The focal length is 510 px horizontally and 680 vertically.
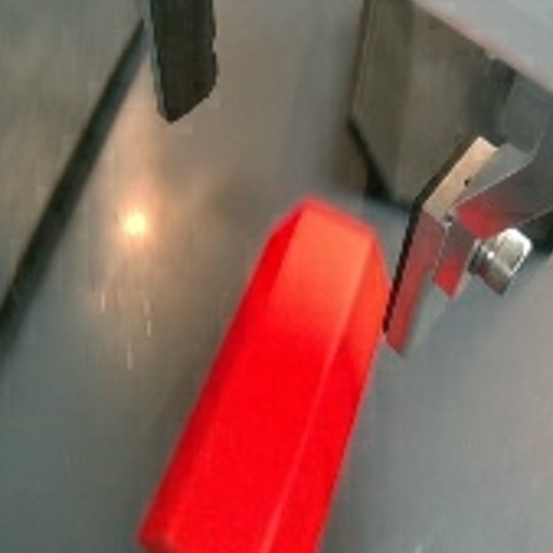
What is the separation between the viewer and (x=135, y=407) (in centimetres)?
19.4

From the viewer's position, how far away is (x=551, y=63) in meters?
0.064

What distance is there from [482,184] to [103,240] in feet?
0.550

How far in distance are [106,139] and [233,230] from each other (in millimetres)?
77

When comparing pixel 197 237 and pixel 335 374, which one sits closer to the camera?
pixel 335 374

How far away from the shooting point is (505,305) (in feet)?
0.750

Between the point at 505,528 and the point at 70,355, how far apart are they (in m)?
0.173

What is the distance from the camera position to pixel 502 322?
8.85 inches

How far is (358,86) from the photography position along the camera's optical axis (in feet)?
0.743

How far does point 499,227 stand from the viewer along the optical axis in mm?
108

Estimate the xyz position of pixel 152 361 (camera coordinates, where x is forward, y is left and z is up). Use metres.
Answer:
(0.203, 0.050, -0.026)

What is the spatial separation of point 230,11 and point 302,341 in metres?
0.200

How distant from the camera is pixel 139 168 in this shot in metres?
0.247

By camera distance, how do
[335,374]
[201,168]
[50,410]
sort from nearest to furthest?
[335,374] < [50,410] < [201,168]

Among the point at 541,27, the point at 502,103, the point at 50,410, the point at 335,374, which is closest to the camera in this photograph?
the point at 541,27

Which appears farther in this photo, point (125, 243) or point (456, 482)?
point (125, 243)

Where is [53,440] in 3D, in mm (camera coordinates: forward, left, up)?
(186, 83, -46)

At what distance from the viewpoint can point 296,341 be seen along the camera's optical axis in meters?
0.161

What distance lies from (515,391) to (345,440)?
0.282ft

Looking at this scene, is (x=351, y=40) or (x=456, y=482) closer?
(x=456, y=482)

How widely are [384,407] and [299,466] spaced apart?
68 mm

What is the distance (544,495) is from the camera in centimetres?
19.2

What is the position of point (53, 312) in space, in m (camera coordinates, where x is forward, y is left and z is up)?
(0.209, 0.093, -0.011)
